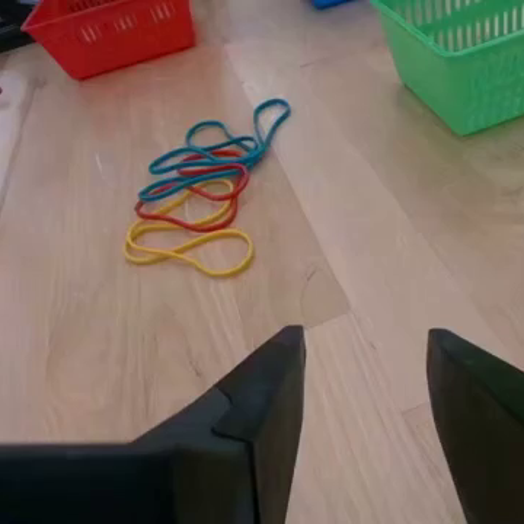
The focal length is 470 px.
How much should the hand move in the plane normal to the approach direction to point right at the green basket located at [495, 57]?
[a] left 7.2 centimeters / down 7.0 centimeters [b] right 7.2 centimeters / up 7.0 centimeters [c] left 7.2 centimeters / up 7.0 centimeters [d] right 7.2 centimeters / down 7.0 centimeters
[b] right 7.2 centimeters / up 7.0 centimeters
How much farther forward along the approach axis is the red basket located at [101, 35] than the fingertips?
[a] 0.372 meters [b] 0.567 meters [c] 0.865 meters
[a] 0.372 meters
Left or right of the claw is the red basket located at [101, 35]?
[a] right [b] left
[b] left
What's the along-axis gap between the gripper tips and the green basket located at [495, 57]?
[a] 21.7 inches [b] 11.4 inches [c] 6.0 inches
[c] 6.0 inches
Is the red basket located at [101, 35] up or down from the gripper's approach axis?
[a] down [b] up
[b] up
